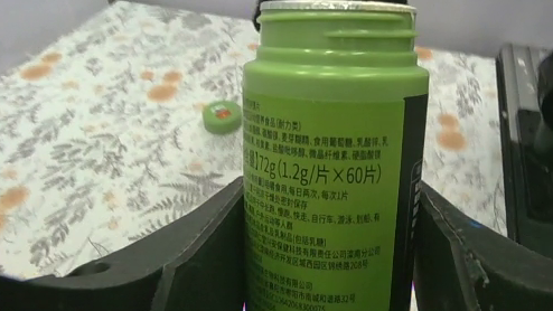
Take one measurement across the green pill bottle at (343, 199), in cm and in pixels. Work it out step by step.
Real span ≈ 4.4 cm
Opposite edges: (245, 199), (418, 199)
Span in the image = 418 − 245 = 173 px
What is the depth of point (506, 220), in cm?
47.5
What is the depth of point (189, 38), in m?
0.735
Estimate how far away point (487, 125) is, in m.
0.595
